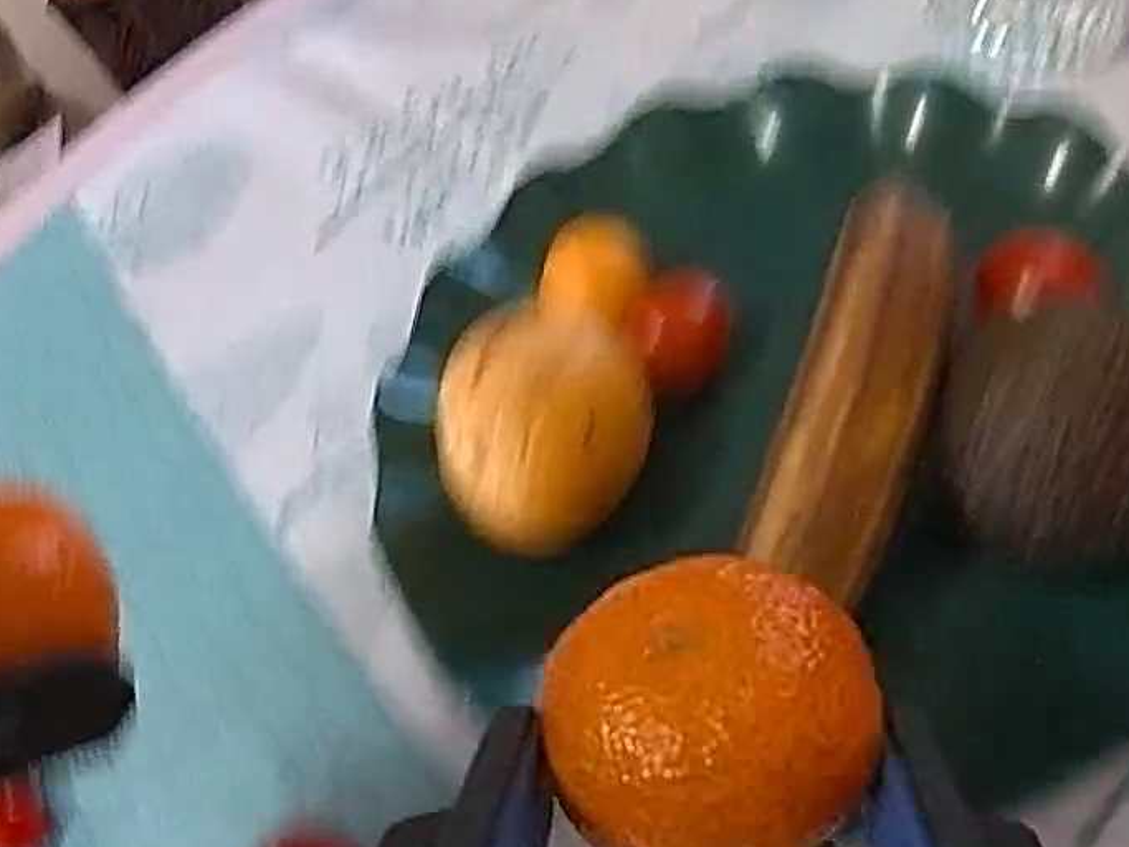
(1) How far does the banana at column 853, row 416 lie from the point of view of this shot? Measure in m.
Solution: Around 0.212 metres
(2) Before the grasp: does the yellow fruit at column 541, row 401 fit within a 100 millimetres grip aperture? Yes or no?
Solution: Yes
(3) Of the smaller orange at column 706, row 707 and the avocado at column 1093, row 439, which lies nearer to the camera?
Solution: The smaller orange
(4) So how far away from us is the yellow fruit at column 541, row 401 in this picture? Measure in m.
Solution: Around 0.229 metres
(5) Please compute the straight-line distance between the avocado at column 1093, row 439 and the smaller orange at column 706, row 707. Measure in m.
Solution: Around 0.126 metres
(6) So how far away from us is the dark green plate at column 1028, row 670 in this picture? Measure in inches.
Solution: Around 8.6 inches
